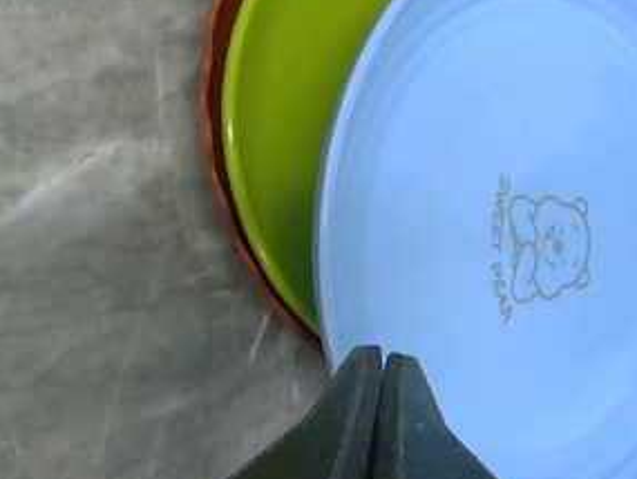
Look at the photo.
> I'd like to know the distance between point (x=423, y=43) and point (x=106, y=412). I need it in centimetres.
12.9 cm.
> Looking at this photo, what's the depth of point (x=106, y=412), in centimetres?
23.3 cm.
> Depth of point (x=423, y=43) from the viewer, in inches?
9.3 in.
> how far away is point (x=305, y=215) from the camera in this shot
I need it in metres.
0.247 m.
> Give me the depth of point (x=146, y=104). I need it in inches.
9.3 in.
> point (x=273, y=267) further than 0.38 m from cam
Nope.
